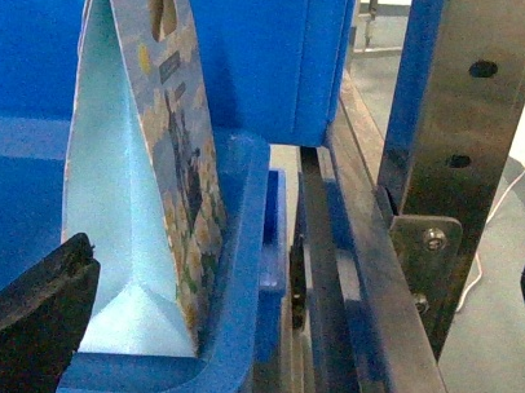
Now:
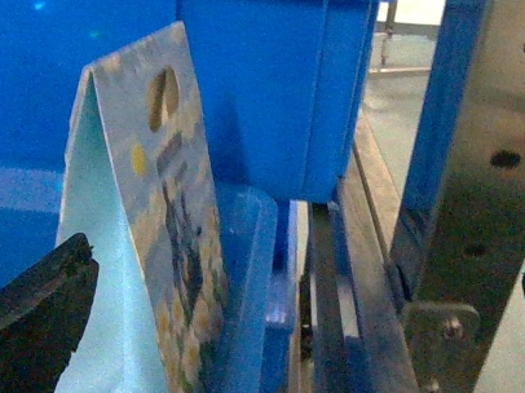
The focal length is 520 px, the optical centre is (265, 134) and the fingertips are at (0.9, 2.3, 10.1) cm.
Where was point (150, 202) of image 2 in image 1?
[155, 102]
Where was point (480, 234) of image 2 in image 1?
[460, 146]
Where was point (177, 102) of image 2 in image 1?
[175, 25]
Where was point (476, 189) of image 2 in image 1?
[456, 100]
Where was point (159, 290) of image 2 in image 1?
[165, 182]
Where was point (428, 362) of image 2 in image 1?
[416, 274]
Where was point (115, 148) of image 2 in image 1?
[124, 38]
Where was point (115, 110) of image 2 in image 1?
[124, 4]
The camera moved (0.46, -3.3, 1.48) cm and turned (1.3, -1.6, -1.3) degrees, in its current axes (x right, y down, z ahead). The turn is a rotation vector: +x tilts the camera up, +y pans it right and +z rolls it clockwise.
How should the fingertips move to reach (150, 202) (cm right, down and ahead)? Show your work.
Same point in image 1: (155, 102)
Lens distortion: small
Corrected for the turn = (155, 102) rotated by (-1.3, 1.6, 1.3) degrees = (171, 112)
Parallax in y = 112 - 202 = -90 px
Pixels from centre = 112 - 134 = -22 px
Depth = (focal length · move down - pixels from centre · move ahead) / parallax = (520 · (-3.3) - (-22) · 1.48) / (-90) = (-1716 - (-32.56)) / (-90) = -1683.44 / (-90) = 18.7 cm
Right of the camera = (x - centre x) · depth / focal length = (150 - 265) · 18.7 / 520 = -4.1 cm
Down from the camera = (y - centre y) · depth / focal length = (202 - 134) · 18.7 / 520 = 2.4 cm
From the fingertips = (right, down, depth) - fingertips = (-4.1, 2.4, 18.7) - (0.9, 2.3, 10.1) = (-5.0, 0.1, 8.6) cm
Between the fingers? no
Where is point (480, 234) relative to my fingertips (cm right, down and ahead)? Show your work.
Same point in image 1: (460, 146)
Lens distortion: small
Corrected for the turn = (460, 146) rotated by (-1.3, 1.6, 1.3) degrees = (476, 163)
Parallax in y = 163 - 234 = -71 px
Pixels from centre = 163 - 134 = 29 px
Depth = (focal length · move down - pixels from centre · move ahead) / parallax = (520 · (-3.3) - 29 · 1.48) / (-71) = (-1716 - 42.92) / (-71) = -1758.92 / (-71) = 24.8 cm
Right of the camera = (x - centre x) · depth / focal length = (480 - 265) · 24.8 / 520 = 10.3 cm
Down from the camera = (y - centre y) · depth / focal length = (234 - 134) · 24.8 / 520 = 4.8 cm
From the fingertips = (right, down, depth) - fingertips = (10.3, 4.8, 24.8) - (0.9, 2.3, 10.1) = (9.4, 2.5, 14.7) cm
Between the fingers? no
